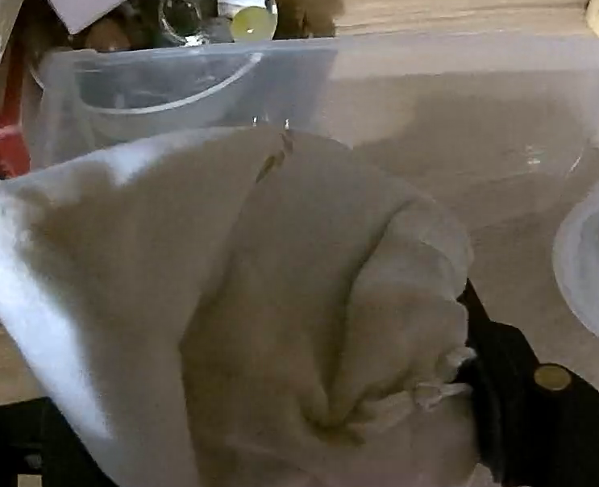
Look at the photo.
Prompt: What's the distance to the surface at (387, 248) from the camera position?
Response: About 97 mm.

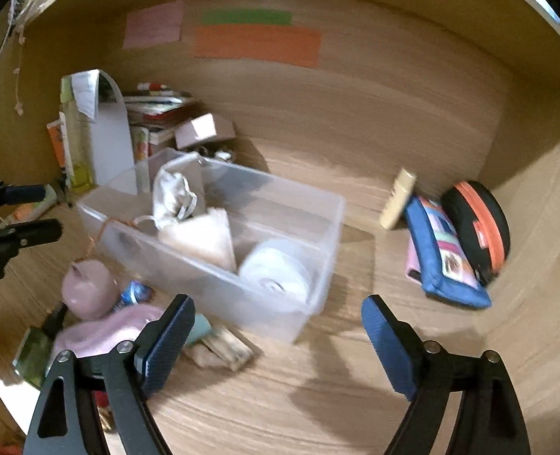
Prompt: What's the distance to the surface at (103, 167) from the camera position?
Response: About 323 mm.

